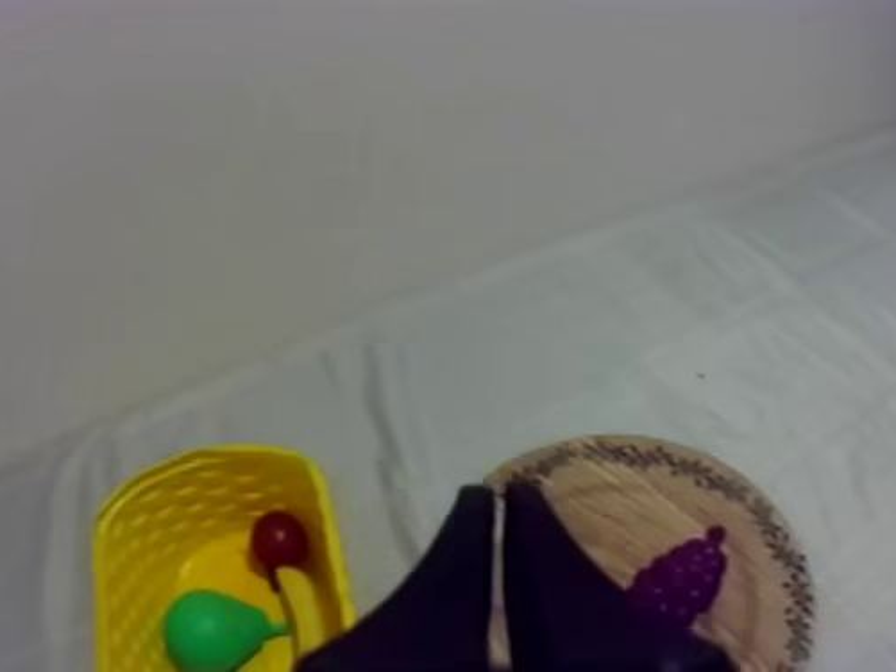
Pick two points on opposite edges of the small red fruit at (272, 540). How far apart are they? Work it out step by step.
Actual size ≈ 5.2 cm
Opposite edges: (254, 522), (300, 568)
Apparent size = √((300 - 254)² + (568 - 522)²) = 65 px
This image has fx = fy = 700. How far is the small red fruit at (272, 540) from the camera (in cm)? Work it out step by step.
Distance from the camera = focal length × actual size / apparent size = 700 × 5.2 / 65 = 56.0 cm
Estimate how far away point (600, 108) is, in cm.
72.3
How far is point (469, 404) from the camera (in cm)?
67.4
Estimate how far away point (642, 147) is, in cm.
78.9
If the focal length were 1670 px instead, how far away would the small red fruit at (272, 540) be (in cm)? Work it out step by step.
Distance from the camera = focal length × actual size / apparent size = 1670 × 5.2 / 65 = 133.6 cm
